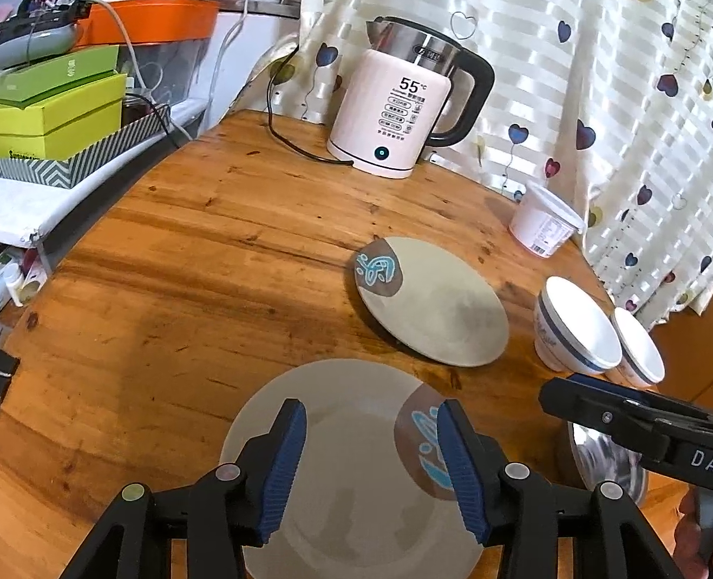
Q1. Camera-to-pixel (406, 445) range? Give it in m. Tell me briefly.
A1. Pixel (406, 445) appears at a camera distance of 0.177 meters.

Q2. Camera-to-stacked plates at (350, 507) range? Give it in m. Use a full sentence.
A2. The stacked plates at (350, 507) appear at a camera distance of 0.150 meters.

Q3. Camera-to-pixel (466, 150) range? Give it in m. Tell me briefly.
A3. Pixel (466, 150) appears at a camera distance of 0.606 meters.

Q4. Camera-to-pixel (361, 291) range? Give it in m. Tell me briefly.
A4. Pixel (361, 291) appears at a camera distance of 0.249 meters.

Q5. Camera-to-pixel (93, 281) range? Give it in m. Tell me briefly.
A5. Pixel (93, 281) appears at a camera distance of 0.196 meters.

